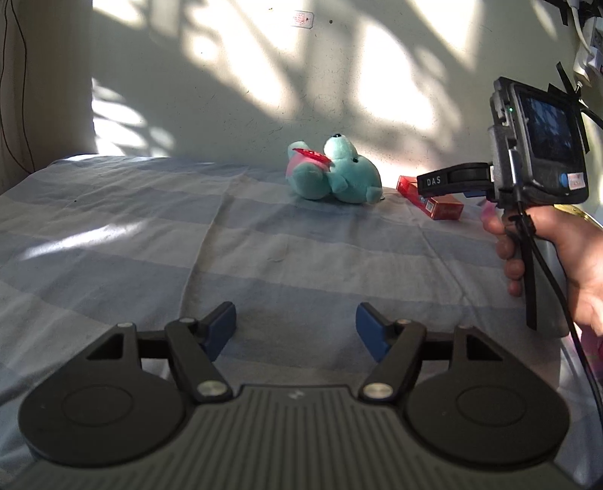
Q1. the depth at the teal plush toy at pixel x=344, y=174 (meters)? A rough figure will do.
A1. About 0.28 meters from the camera.

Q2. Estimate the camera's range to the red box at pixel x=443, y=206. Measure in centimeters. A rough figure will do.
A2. Close to 32 centimeters.

